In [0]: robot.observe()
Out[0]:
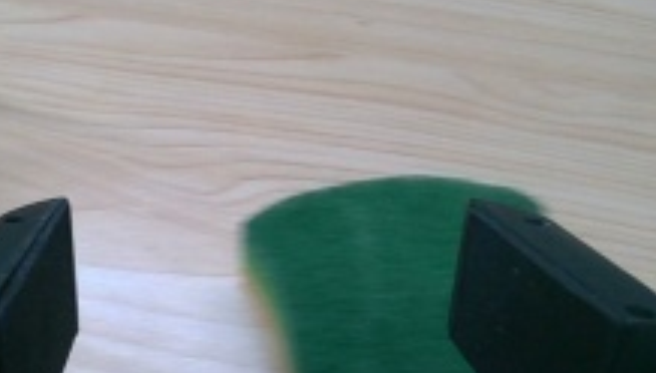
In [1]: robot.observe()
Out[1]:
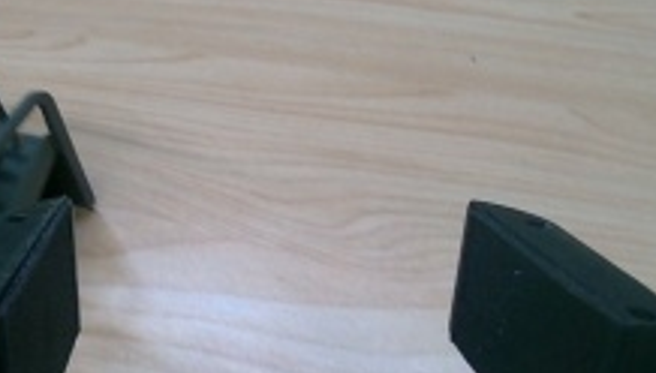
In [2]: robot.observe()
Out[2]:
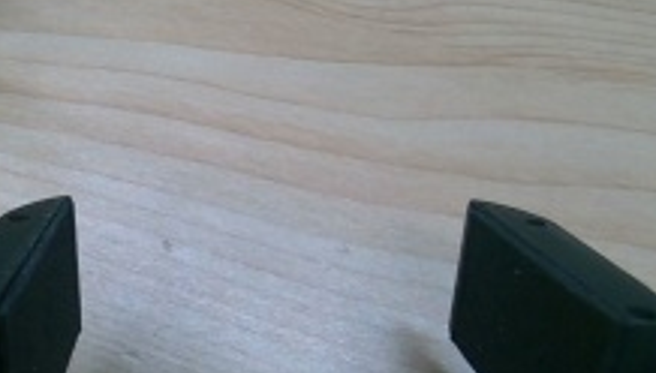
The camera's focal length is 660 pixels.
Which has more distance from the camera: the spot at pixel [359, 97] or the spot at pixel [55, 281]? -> spot at pixel [359, 97]
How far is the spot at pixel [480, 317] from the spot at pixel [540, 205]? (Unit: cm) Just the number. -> 5.3
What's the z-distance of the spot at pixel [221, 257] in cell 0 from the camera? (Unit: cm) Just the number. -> 19.3
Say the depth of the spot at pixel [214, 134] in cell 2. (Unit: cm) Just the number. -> 13.9
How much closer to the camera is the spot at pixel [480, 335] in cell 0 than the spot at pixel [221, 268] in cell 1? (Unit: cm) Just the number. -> 12.3
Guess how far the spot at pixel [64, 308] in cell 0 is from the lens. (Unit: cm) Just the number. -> 9.4
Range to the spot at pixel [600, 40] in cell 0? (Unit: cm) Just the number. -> 27.0
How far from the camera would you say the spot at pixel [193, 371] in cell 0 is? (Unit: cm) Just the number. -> 16.8
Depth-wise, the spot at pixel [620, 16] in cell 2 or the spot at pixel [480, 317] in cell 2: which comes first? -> spot at pixel [480, 317] in cell 2
